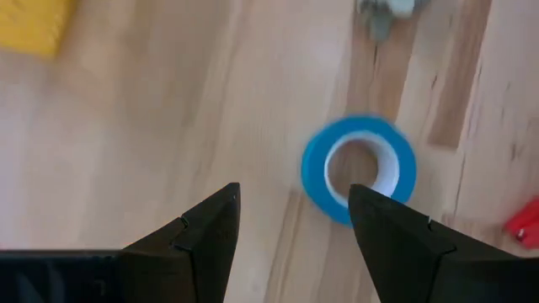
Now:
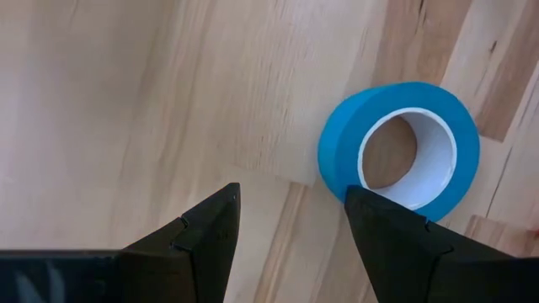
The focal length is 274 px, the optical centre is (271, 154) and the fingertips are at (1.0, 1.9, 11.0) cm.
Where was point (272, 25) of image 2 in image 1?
[271, 78]
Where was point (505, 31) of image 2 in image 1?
[441, 69]
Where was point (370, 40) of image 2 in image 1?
[341, 84]
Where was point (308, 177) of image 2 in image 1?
[301, 193]
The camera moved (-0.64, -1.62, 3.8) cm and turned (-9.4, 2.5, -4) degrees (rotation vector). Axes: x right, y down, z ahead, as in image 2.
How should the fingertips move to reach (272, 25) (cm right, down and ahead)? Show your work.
Same point in image 1: (271, 78)
Lens distortion: small
Corrected for the turn = (271, 78) rotated by (9.4, -2.5, 4) degrees = (266, 27)
Disparity in x = 266 − 272 = -6 px, too small to triangulate
Depth ≈ 11.8 cm
Right of the camera = (x − centre x) × depth ÷ focal length = (272 − 271) × 11.8 ÷ 274 = 0.0 cm
Down from the camera = (y − centre y) × depth ÷ focal length = (25 − 154) × 11.8 ÷ 274 = -5.6 cm
From the fingertips = (right, down, depth) − fingertips = (0.0, -5.6, 11.8) − (1.0, 1.9, 11.0) = (-1.0, -7.5, 0.8) cm
Between the fingers? no
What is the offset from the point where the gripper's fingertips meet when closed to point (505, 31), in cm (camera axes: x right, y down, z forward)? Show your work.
Same point in image 1: (441, 69)
Lens distortion: small
Corrected for the turn = (441, 69) rotated by (9.4, -2.5, 4) degrees = (442, 32)
Disparity in x = 442 − 505 = -63 px
Pixels from centre = 442 − 271 = 171 px
Depth = (focal length × move right − pixels from centre × move ahead) ÷ disparity = (274 × (-0.64) − 171 × 3.8) ÷ (-63) = (-175.36 − 649.8) ÷ (-63) = -825.16 ÷ (-63) = 13.1 cm
Right of the camera ≈ 11.4 cm
Down from the camera ≈ -6.0 cm
From the fingertips = (right, down, depth) − fingertips = (11.4, -6.0, 13.1) − (1.0, 1.9, 11.0) = (10.4, -7.9, 2.1) cm
Between the fingers? no
